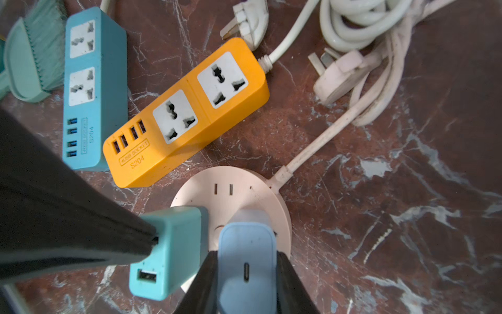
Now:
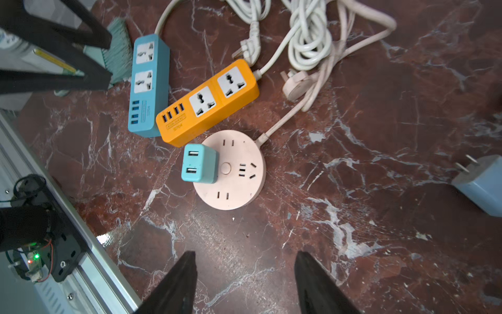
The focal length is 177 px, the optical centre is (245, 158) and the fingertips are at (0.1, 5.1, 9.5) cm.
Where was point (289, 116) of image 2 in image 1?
[329, 136]
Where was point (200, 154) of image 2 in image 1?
[163, 241]
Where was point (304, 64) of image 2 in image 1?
[354, 38]
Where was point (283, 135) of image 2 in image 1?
[314, 165]
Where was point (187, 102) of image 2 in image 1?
[151, 118]
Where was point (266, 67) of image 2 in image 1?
[281, 49]
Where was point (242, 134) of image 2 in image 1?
[247, 173]
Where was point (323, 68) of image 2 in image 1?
[397, 42]
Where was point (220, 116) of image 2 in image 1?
[207, 138]
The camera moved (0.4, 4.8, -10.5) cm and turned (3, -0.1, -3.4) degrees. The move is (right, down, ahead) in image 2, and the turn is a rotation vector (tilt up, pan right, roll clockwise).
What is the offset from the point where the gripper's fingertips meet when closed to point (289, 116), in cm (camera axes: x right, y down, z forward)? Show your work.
Same point in image 1: (329, 136)
Lens distortion: small
With the camera's turn undone = (329, 136) rotated by (-3, 0.1, 3.4) degrees = (330, 150)
Parallax in x = 330 − 289 = 41 px
Pixels from centre = 330 − 245 = 85 px
Depth = (focal length × move right − pixels from centre × move ahead) / parallax = (177 × 0.4 − 85 × (-10.5)) / 41 = (70.8 − (-892.5)) / 41 = 963.3 / 41 = 23.5 cm
Right of the camera ≈ 5.9 cm
Down from the camera ≈ -5.2 cm
From the fingertips = (right, down, depth) − fingertips = (5.9, -5.2, 23.5) − (0.1, 5.1, 9.5) = (5.8, -10.3, 14.0) cm
Would the fingertips close on that exact spot? no
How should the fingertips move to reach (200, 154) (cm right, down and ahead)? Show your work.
Same point in image 1: (163, 241)
Lens distortion: small
With the camera's turn undone = (163, 241) rotated by (-3, 0.1, 3.4) degrees = (156, 247)
Parallax in y = 247 − 154 = 93 px
Pixels from centre = 247 − 158 = 89 px
Depth = (focal length × move down − pixels from centre × move ahead) / parallax = (177 × 4.8 − 89 × (-10.5)) / 93 = (849.6 − (-934.5)) / 93 = 1784.1 / 93 = 19.2 cm
Right of the camera = (x − centre x) × depth / focal length = (200 − 245) × 19.2 / 177 = -4.9 cm
Down from the camera = (y − centre y) × depth / focal length = (154 − 158) × 19.2 / 177 = -0.4 cm
From the fingertips = (right, down, depth) − fingertips = (-4.9, -0.4, 19.2) − (0.1, 5.1, 9.5) = (-5.0, -5.5, 9.7) cm
Would the fingertips close on that exact spot? no
